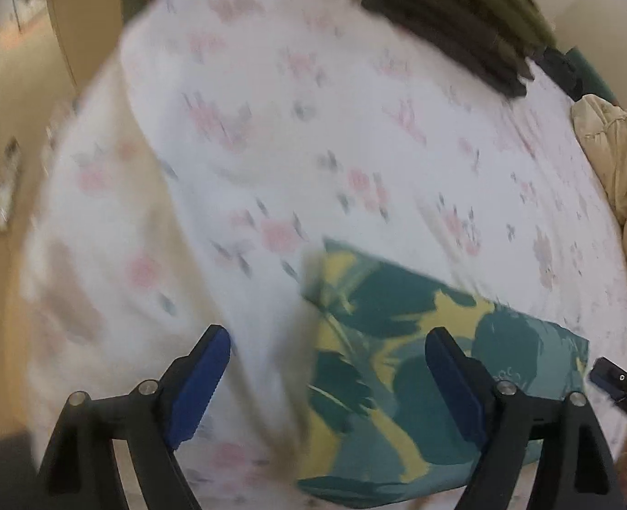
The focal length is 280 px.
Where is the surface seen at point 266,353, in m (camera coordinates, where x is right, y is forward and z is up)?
(-0.023, 0.133, -0.049)

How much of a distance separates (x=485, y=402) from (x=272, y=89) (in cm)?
22.6

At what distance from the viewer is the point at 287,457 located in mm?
119

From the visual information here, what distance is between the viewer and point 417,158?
214mm

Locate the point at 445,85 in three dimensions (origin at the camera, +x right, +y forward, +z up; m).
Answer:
(0.163, 0.278, 0.214)

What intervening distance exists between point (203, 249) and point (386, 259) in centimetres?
10.8

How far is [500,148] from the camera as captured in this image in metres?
0.275

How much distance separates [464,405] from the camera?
71 mm

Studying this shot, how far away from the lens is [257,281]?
0.467 feet

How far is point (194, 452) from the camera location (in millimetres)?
105

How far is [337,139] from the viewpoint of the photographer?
191 millimetres

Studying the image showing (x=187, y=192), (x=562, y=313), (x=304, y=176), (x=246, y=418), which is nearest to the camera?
(x=246, y=418)

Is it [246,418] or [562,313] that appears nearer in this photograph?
[246,418]

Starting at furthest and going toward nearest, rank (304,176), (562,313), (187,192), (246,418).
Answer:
(562,313), (304,176), (187,192), (246,418)

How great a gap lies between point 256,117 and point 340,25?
0.202 metres

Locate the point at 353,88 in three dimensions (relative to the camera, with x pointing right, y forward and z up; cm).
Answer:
(3.4, 21.8, 14.8)

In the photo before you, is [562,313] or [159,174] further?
[562,313]

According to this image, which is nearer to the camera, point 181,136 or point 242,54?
point 181,136

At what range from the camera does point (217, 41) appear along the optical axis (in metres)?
0.187

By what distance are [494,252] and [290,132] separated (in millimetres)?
198

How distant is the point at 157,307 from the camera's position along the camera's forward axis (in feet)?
0.396

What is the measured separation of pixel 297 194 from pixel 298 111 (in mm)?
73

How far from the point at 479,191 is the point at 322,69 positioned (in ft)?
0.609
